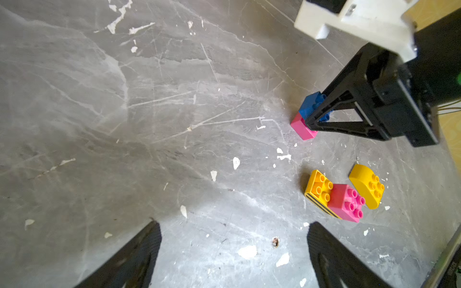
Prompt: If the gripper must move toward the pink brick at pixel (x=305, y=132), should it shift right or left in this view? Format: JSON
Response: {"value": "right"}

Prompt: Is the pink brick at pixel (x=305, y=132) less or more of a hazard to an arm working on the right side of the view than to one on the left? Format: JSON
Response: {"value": "more"}

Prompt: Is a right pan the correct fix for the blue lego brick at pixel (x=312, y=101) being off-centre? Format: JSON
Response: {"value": "yes"}

